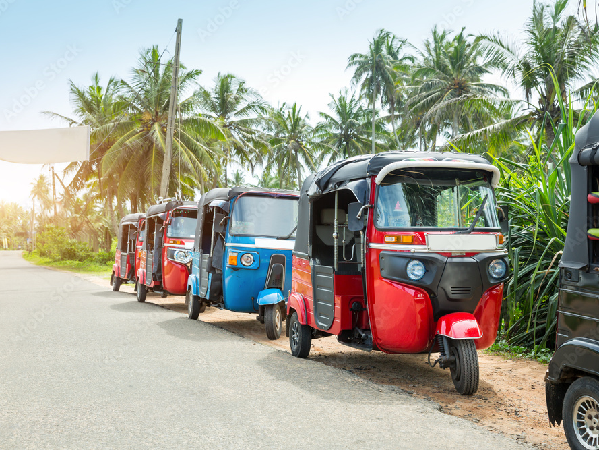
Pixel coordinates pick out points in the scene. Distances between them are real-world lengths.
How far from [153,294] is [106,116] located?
17.5 metres

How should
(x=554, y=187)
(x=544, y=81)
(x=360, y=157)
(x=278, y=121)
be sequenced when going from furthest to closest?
(x=278, y=121) > (x=544, y=81) > (x=554, y=187) > (x=360, y=157)

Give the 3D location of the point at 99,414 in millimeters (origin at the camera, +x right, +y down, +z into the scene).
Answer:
(-1717, 1625, 4861)

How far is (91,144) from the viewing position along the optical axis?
31.4 meters

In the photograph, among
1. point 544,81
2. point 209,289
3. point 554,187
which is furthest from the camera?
point 544,81

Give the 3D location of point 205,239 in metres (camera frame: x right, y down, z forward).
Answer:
(-1.96, 0.31, 11.84)

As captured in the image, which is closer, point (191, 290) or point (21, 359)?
point (21, 359)

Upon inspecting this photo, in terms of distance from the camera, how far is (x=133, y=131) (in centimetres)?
2932

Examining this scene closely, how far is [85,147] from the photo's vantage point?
14.4m

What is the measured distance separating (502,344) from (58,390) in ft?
19.0

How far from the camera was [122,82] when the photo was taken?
2878cm

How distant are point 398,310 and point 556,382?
79.7 inches

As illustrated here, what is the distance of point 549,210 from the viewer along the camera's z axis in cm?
764

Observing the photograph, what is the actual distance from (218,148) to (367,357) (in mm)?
26866

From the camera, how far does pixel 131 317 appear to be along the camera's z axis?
11.6 metres

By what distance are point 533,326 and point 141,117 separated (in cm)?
2600

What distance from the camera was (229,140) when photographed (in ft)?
115

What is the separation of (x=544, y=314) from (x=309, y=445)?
484cm

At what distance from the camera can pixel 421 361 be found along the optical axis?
7.60m

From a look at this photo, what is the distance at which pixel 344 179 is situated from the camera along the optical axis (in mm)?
6796

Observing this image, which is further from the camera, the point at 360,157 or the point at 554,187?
the point at 554,187

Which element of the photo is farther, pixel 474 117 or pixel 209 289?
pixel 474 117

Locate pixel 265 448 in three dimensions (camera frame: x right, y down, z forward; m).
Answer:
(-0.25, 1.60, 4.04)
